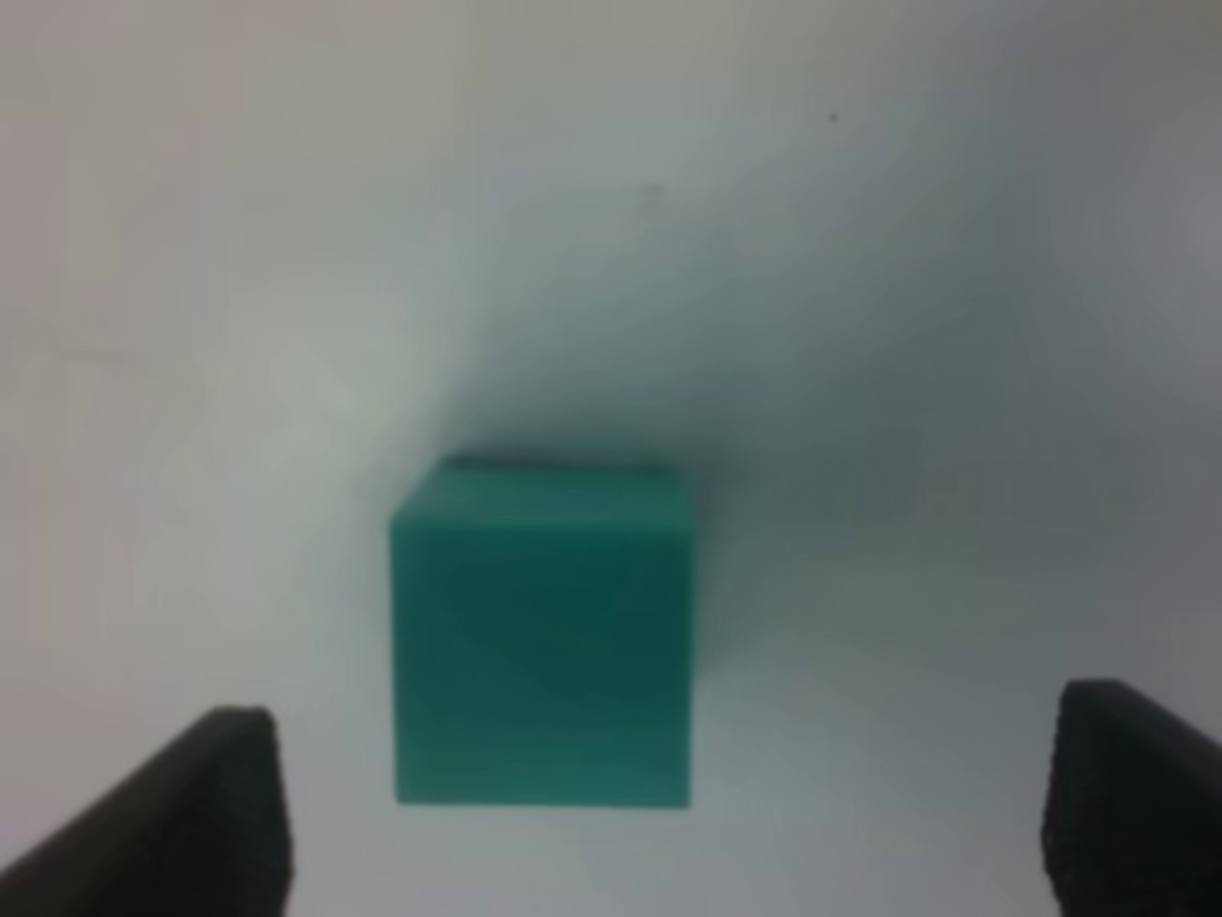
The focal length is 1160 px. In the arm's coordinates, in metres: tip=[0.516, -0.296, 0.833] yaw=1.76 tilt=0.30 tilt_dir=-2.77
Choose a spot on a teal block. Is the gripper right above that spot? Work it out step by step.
Teal block: pixel (545, 633)
Spot straight below the gripper: (639, 658)
Offset right in the picture ≈ -0.013 m
Offset up in the picture ≈ 0.003 m
Picture right, in the arm's axes = (cos(yaw), sin(yaw)) = (cos(1.76), sin(1.76)) = (-0.188, 0.982)
Picture up, in the arm's axes = (-sin(yaw), cos(yaw)) = (-0.982, -0.188)
Move = offset right × picture right + offset up × picture up = -0.013 × (-0.188, 0.982) + 0.003 × (-0.982, -0.188) = (-0.001, -0.013) m
Target = tip + move = (0.516, -0.296) + (-0.001, -0.013) = (0.515, -0.309) m
Distance to move = √((-0.001)² + (-0.013)²) = 0.013 m
Lined up (within 0.02 m)? 0.013 < 0.02, so yes
